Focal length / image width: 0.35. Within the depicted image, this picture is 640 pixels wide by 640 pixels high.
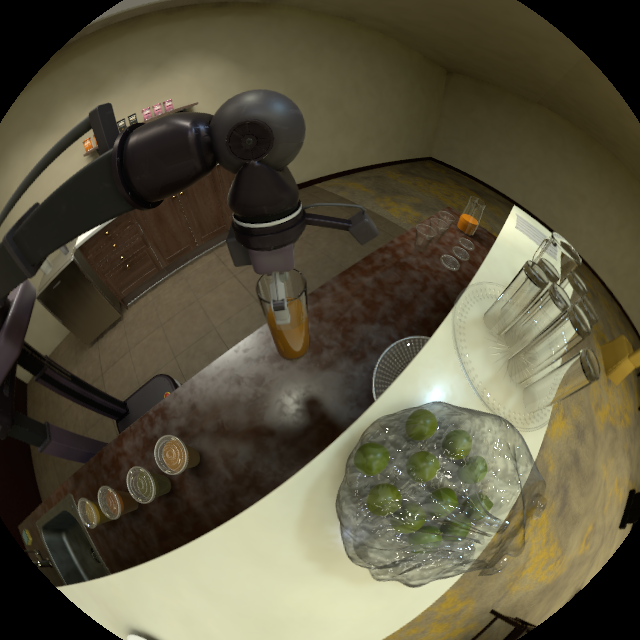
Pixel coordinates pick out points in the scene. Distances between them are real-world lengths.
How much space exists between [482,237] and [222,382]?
1.486 metres

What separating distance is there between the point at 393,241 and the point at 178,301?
1.826m

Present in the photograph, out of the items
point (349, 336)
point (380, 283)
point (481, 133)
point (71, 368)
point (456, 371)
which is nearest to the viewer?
point (456, 371)

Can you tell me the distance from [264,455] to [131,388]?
62.75 inches

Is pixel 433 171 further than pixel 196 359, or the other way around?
pixel 433 171

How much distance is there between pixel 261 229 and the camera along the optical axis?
0.549ft

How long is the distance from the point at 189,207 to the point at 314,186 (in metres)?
2.041

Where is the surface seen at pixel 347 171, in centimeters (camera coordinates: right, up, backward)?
(47.3, 255.2, -329.7)

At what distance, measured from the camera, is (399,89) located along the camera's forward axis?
241.8cm

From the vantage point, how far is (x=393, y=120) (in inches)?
117.01

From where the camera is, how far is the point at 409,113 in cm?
302.2

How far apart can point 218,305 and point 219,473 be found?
4.973ft

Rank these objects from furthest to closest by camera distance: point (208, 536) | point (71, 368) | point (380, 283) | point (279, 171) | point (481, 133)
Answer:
point (481, 133) → point (71, 368) → point (380, 283) → point (208, 536) → point (279, 171)

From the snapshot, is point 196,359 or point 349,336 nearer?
point 349,336

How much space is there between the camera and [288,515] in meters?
0.224

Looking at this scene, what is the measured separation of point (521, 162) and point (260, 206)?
6.486 meters

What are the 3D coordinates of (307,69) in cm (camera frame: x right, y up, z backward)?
(-15.3, 306.3, -153.3)

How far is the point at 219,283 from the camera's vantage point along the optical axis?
188.6 centimetres

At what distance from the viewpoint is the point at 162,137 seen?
3.47 inches

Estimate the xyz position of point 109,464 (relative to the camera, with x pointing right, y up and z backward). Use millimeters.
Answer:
(-679, -466, -391)

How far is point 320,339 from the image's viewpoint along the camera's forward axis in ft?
2.196

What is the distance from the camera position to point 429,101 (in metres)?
2.994

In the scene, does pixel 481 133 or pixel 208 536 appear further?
pixel 481 133
